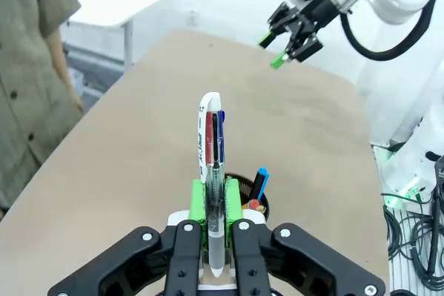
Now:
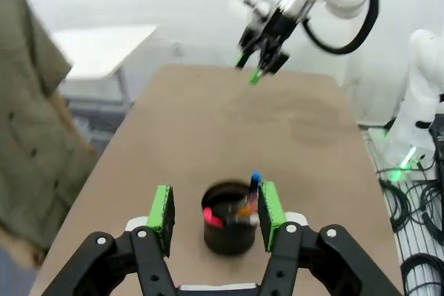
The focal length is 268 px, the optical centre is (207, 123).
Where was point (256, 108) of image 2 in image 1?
[268, 95]
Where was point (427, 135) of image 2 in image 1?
[432, 168]
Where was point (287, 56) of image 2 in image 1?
[321, 46]
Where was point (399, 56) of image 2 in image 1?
[413, 80]
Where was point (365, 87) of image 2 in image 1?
[372, 102]
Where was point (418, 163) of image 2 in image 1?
[417, 195]
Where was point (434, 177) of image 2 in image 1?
[428, 213]
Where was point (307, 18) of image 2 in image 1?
[350, 11]
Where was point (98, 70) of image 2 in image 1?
[105, 21]
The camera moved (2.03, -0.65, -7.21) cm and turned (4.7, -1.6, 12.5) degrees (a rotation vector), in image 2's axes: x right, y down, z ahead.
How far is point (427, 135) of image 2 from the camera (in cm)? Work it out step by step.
Same point in image 1: (432, 168)
Lens distortion: too large to triangulate
Depth ~ 59.5 cm
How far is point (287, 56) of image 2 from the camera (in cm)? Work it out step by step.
Same point in image 1: (321, 46)
Lens distortion: too large to triangulate
Depth ~ 51.6 cm
